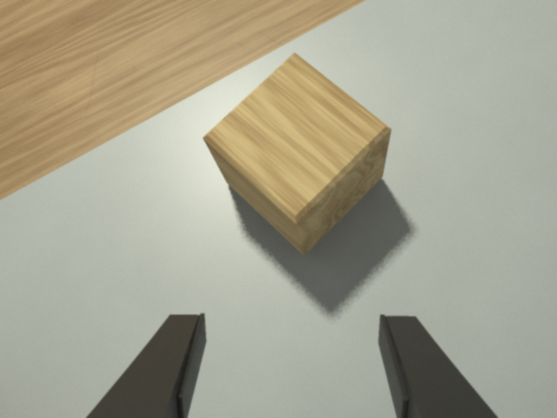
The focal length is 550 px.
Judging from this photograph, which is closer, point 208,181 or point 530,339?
point 530,339

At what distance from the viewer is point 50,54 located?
22.0cm

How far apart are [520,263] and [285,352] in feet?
0.258

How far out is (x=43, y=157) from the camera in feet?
0.674

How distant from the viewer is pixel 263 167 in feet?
0.496

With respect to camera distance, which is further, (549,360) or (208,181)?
(208,181)

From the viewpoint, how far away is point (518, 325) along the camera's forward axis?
167 mm

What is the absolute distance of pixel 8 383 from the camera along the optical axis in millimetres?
178

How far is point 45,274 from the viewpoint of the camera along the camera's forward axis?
0.618 ft

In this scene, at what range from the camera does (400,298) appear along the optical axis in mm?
173

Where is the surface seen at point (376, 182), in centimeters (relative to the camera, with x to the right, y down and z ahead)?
(3.3, -0.9, 18.4)

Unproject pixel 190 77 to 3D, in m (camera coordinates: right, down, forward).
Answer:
(-0.034, -0.050, 0.210)

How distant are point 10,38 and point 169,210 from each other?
0.106 m

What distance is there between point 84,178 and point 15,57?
6.6 cm

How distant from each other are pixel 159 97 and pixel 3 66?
0.223 ft

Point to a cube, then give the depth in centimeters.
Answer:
[300,151], 15.1 centimeters

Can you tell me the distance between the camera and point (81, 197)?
19.6 centimetres
